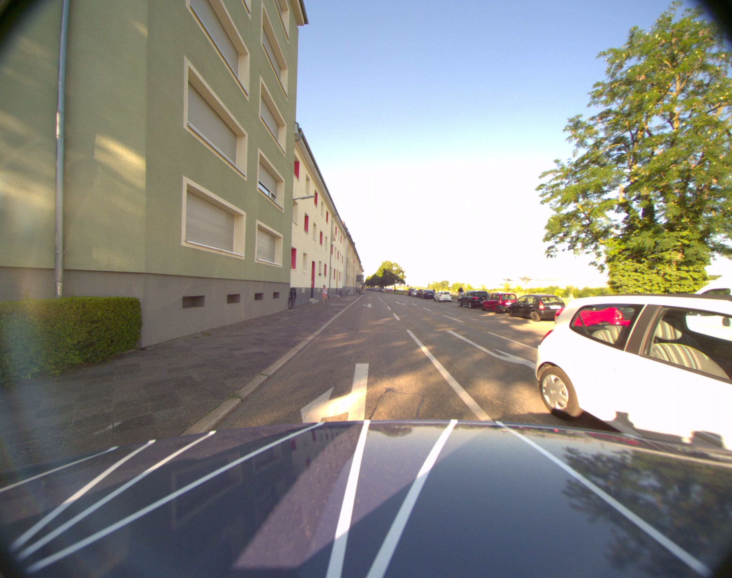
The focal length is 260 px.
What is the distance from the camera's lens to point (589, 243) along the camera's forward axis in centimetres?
1860

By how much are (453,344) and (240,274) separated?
7639 millimetres

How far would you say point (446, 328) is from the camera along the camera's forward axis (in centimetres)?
1064

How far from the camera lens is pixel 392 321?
12182 millimetres

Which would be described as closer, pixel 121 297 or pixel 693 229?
pixel 121 297

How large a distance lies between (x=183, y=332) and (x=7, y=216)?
352 cm

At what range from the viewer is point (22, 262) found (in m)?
4.41

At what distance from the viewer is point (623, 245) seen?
1475 cm

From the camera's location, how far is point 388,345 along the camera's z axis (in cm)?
737

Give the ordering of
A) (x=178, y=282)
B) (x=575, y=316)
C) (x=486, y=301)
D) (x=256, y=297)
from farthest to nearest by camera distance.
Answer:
(x=486, y=301), (x=256, y=297), (x=178, y=282), (x=575, y=316)

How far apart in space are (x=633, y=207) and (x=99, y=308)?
71.1 feet

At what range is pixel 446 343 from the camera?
7659mm

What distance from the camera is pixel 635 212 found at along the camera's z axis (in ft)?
41.6

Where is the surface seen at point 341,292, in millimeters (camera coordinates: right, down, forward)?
(-4098, 83, 41066)

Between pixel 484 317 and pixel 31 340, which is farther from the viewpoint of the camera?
pixel 484 317

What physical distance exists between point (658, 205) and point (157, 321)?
22.2 meters

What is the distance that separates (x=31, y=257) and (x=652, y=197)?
21560mm

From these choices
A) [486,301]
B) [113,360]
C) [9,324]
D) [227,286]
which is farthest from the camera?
[486,301]

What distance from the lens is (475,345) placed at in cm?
751

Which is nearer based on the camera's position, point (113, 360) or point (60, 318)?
point (60, 318)

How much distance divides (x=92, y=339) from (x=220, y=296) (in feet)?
13.1

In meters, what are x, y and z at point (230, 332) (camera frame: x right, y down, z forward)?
(-4.44, 1.31, 8.32)

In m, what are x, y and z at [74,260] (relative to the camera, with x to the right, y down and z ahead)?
(-5.40, -0.58, 4.74)
